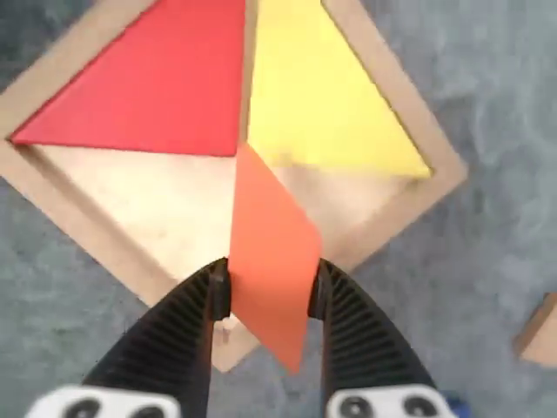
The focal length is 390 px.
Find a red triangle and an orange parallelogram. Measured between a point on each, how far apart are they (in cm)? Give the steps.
Red triangle: pixel (147, 95), depth ≈ 12.7 cm
Orange parallelogram: pixel (271, 270), depth ≈ 12.1 cm
Gap across the image ≈ 6.8 cm
Depth gap = 12.7 - 12.1 = 0.6 cm
Straight-line distance = √(gap across the image² + depth gap²) = √(6.8² + 0.6²) = 6.8 cm
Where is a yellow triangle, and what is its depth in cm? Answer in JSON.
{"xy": [322, 104], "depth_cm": 13.6}
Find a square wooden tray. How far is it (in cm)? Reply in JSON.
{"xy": [432, 187], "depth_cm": 15.1}
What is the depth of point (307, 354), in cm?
17.4
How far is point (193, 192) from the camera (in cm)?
14.4
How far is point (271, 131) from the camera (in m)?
0.14
